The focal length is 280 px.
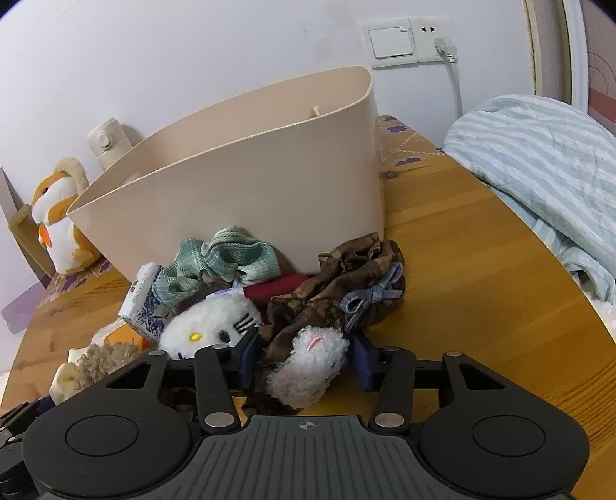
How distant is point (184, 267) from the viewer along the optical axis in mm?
170

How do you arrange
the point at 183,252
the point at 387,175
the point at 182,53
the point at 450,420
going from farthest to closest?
the point at 182,53
the point at 387,175
the point at 183,252
the point at 450,420

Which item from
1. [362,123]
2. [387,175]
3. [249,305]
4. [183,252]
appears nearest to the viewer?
[362,123]

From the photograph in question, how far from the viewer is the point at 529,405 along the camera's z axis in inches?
2.01

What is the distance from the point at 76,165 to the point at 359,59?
0.468 m

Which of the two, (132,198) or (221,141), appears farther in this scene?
(221,141)

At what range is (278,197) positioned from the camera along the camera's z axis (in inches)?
6.04

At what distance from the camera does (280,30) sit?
32.4 cm

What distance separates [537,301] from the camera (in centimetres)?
14.4

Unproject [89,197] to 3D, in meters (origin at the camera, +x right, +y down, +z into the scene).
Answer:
(-0.236, -0.079, 0.240)

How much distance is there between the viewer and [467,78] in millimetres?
385

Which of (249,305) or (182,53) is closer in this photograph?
(249,305)

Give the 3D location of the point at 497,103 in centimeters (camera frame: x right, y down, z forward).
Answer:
(28.8, -25.2, 30.8)

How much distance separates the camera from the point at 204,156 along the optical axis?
133 millimetres

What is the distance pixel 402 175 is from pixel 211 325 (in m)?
0.246

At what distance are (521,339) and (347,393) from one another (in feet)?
0.362

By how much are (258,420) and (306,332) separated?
64mm

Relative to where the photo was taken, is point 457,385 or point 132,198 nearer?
point 457,385

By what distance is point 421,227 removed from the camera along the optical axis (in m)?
0.223

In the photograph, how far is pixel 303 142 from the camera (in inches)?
5.01

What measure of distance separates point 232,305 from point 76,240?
33.2 centimetres

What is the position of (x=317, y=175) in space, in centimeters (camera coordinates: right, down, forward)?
(0.6, -4.9, 14.2)

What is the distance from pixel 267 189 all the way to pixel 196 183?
0.133 ft
